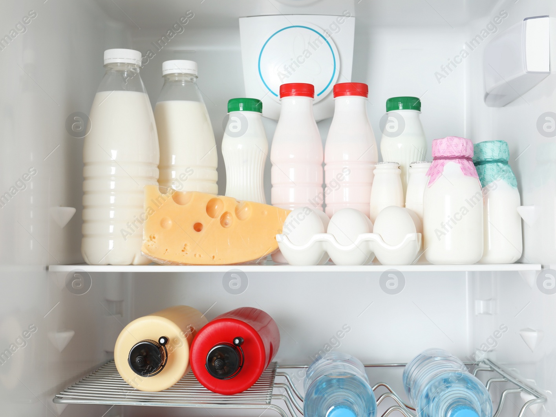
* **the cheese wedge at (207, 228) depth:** 712mm
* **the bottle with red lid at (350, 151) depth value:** 768mm
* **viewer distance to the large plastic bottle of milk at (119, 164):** 727mm
